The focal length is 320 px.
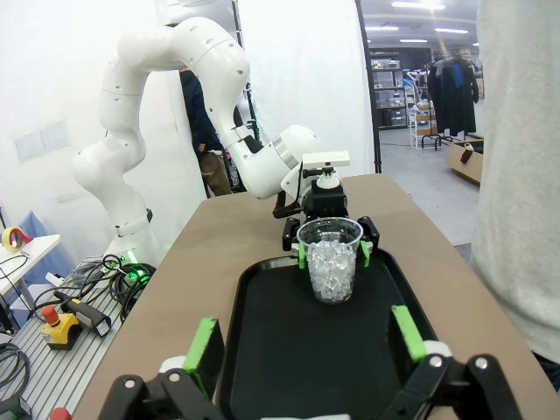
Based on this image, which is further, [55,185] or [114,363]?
[55,185]

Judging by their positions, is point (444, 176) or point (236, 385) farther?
point (444, 176)

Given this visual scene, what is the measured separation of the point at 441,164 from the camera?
11.564 ft

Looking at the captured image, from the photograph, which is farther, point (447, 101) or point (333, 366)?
point (447, 101)

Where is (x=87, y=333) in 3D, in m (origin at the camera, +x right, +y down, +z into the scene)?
(-0.448, 0.273, 0.643)

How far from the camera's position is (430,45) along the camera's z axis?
4734 mm

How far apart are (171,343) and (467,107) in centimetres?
431.3

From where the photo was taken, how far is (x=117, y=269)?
0.779 m

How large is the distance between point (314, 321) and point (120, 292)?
1.844 ft

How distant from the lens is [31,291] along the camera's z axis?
1.321 meters

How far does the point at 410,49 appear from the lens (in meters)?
4.810

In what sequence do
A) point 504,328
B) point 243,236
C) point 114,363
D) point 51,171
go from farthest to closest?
point 51,171, point 243,236, point 114,363, point 504,328

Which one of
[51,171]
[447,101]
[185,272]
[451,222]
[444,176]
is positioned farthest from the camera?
[447,101]

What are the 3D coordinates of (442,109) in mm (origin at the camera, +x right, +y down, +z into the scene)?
(2224, -1455, 3632)

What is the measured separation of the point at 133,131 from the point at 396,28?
5.670 meters

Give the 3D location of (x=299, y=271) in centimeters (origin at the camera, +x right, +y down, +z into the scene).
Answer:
(4.3, 8.5, 52.2)

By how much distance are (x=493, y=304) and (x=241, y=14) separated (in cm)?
242.1

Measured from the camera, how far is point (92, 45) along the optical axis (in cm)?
155.3

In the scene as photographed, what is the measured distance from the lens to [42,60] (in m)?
1.554

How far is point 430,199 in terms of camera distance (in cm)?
273.0

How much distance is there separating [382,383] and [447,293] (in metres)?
0.173

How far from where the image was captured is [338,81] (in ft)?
7.146

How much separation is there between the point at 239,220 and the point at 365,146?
6.241 feet
